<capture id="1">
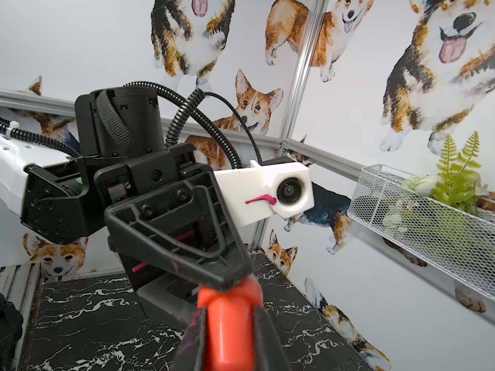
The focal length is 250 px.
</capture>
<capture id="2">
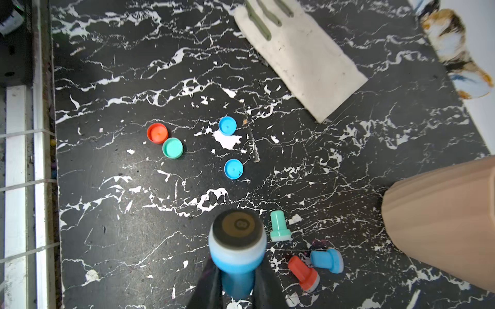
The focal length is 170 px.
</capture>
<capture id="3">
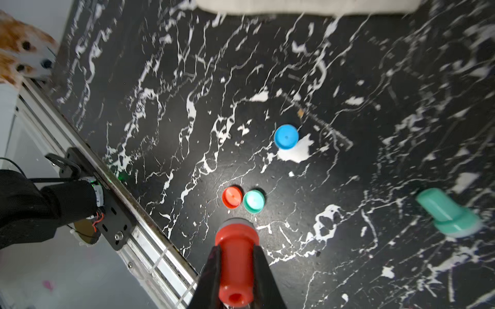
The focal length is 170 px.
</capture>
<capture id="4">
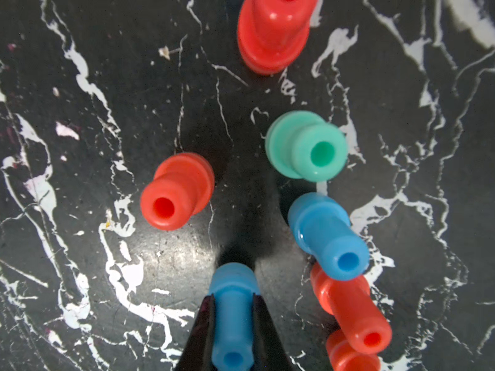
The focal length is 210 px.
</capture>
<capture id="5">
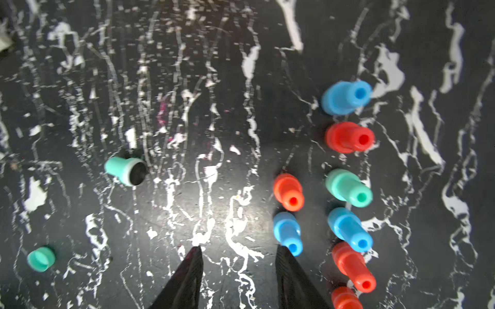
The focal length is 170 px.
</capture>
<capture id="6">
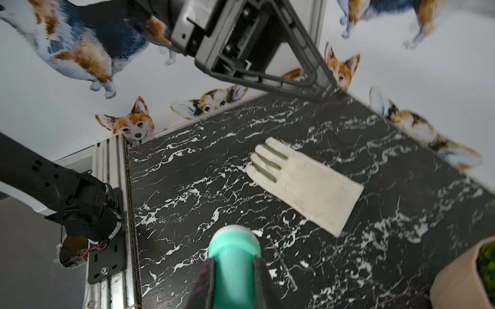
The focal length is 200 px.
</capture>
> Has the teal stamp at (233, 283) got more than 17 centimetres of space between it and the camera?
No.
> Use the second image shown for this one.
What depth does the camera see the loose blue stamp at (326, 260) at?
Approximately 22.0 centimetres.
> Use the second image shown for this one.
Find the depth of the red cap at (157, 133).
That's 24.3 centimetres.
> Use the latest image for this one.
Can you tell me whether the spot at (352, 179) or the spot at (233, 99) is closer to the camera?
Should be the spot at (352, 179).
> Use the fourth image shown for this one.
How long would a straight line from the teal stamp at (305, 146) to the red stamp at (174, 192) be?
Approximately 4.4 centimetres.
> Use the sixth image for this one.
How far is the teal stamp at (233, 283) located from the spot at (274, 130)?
Estimated: 53.4 centimetres.
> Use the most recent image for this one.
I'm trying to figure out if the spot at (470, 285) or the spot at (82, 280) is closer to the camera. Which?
That would be the spot at (470, 285).
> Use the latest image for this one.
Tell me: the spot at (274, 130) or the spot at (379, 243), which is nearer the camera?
The spot at (379, 243) is nearer.
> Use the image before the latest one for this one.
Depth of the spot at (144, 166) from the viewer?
Around 18.1 centimetres.
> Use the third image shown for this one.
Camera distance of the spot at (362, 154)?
Around 17.8 centimetres.
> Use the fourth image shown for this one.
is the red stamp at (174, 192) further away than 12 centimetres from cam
No.
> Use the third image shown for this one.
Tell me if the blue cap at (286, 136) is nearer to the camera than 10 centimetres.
No.
